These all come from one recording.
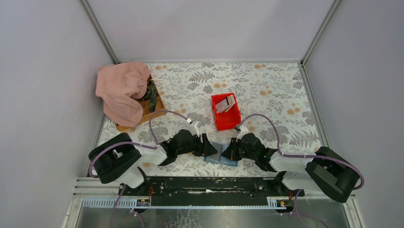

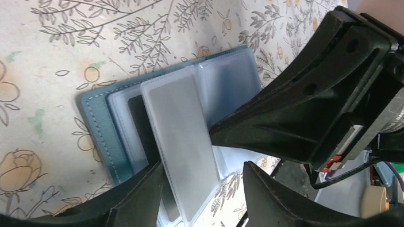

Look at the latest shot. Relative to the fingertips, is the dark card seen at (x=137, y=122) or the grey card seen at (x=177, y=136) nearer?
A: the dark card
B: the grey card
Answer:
B
